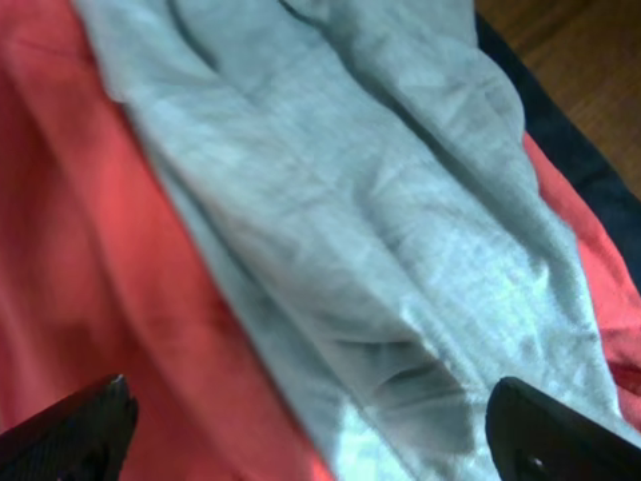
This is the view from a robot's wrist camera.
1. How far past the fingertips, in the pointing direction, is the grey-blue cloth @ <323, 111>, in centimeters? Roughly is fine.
9cm or so.
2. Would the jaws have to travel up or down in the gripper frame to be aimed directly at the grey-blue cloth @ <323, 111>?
Move the gripper up.
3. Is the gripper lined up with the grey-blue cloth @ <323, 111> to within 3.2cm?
No
